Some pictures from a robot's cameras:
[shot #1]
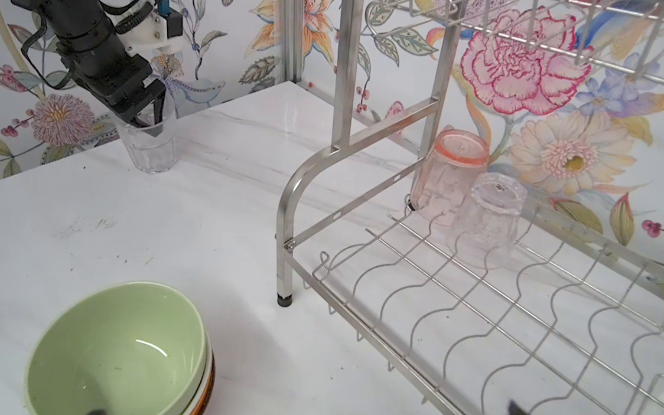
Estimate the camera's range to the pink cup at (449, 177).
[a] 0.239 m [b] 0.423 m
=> b
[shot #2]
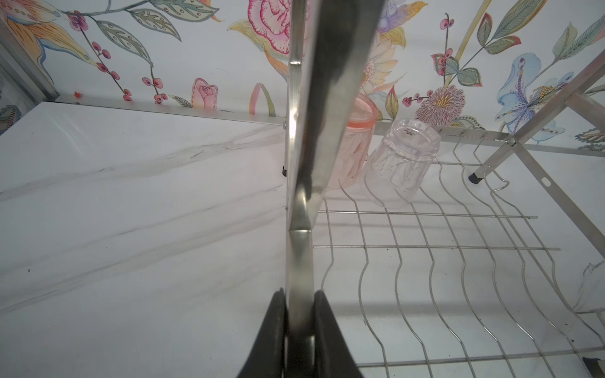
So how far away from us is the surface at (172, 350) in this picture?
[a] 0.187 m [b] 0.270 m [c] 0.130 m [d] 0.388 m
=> a
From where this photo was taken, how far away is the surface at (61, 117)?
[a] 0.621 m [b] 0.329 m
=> b
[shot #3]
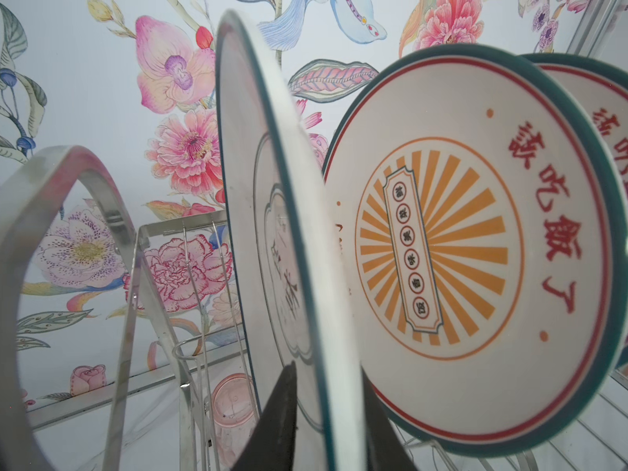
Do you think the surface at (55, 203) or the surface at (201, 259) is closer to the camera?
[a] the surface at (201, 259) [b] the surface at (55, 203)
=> b
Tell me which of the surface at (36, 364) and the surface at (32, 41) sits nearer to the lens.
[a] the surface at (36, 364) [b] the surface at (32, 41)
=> b
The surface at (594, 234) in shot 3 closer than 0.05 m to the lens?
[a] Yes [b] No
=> b
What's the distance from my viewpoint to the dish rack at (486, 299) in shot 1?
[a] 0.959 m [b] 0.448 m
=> b
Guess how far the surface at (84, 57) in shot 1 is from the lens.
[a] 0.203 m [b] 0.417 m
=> b
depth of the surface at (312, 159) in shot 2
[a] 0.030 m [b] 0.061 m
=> b
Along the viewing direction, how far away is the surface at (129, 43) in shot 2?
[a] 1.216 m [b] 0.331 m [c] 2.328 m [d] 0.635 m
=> b
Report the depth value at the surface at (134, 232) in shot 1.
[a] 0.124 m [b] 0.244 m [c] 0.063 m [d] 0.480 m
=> d
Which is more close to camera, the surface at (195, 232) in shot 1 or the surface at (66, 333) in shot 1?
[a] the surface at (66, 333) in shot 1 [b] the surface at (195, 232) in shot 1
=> a
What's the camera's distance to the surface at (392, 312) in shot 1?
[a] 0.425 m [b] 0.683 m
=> a
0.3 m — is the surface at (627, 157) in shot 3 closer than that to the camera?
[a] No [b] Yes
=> b
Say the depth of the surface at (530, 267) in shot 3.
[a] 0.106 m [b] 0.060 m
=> a
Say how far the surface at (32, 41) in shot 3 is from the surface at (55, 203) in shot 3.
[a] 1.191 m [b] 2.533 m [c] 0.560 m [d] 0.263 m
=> d
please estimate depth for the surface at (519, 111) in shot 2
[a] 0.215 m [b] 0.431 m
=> b
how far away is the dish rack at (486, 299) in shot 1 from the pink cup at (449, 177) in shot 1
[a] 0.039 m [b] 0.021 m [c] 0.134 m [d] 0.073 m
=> c
